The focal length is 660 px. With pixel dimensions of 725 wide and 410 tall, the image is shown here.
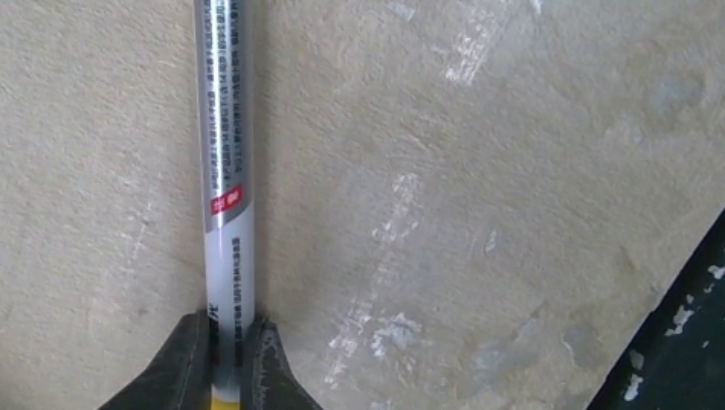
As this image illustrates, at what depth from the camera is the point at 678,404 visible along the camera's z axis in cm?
16.5

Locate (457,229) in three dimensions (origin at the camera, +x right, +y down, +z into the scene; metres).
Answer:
(0.020, 0.005, 0.145)

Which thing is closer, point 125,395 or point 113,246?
point 125,395

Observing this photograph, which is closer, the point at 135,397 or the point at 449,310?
the point at 135,397

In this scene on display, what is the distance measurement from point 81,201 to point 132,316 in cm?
2.9

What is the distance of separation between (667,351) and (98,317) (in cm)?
13.1

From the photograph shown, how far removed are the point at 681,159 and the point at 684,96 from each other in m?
0.013

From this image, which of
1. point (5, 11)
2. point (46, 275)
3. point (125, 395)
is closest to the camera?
point (125, 395)

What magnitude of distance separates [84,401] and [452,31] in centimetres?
11.9

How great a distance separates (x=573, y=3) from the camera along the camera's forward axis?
0.131m

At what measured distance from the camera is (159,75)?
126 millimetres

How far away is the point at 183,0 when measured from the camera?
4.78 inches

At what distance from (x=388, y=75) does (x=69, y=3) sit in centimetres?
6.3

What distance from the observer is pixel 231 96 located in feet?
0.396

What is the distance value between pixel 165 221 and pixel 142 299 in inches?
0.79

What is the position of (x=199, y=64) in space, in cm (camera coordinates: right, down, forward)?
(-3.1, -2.6, 12.0)

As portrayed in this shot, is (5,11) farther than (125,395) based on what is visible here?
Yes

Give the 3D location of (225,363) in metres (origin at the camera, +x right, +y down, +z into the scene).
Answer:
(-0.029, 0.033, 0.134)

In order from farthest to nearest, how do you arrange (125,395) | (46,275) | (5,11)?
1. (46,275)
2. (5,11)
3. (125,395)

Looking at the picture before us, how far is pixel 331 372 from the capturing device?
15.5 cm

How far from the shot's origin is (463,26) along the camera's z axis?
130 mm

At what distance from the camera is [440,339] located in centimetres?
15.5

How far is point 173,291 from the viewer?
14.3cm
